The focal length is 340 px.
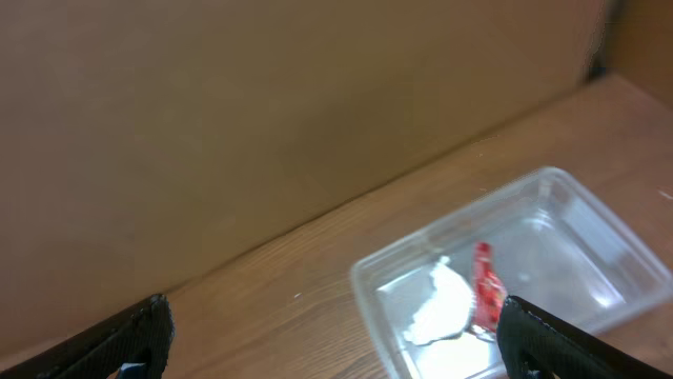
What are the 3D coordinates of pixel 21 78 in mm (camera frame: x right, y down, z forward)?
(-278, -98, 301)

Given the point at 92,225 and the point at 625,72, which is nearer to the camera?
the point at 92,225

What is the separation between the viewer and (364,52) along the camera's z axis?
1.337ft

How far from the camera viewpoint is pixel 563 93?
613mm

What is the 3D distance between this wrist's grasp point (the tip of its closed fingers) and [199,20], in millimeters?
318

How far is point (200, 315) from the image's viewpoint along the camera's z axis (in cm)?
63.7

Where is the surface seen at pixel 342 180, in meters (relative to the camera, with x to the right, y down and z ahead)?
(0.015, -0.013, 0.590)

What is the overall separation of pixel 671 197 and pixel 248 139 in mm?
590

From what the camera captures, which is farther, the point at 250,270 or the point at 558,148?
the point at 250,270

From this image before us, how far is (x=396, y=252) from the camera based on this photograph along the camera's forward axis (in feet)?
1.566

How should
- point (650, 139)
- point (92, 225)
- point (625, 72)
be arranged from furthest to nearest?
1. point (625, 72)
2. point (650, 139)
3. point (92, 225)

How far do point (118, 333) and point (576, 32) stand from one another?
2.157ft

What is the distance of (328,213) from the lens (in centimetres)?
65.4

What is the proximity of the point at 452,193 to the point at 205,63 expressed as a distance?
0.436 metres

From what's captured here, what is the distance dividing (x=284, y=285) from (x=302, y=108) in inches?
12.88

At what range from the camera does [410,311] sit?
51.4cm

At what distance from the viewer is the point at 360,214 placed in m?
0.630

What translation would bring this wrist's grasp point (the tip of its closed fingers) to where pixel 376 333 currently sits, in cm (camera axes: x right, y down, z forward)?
(5.3, 14.3, 32.2)

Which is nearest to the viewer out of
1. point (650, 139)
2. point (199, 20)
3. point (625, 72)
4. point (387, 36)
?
point (199, 20)

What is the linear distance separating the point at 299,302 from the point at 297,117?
32.0 centimetres

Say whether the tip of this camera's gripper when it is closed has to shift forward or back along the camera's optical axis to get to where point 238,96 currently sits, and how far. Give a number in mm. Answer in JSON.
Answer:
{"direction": "forward", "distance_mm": 297}

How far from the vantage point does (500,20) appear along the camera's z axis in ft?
1.453

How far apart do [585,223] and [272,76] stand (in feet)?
1.441

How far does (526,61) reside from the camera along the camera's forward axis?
520mm

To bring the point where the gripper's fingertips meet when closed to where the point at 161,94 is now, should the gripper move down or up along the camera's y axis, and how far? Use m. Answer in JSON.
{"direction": "up", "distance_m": 0.134}

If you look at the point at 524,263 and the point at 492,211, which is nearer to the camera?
the point at 524,263

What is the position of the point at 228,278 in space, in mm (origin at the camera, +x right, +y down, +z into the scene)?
(-202, 174, 656)
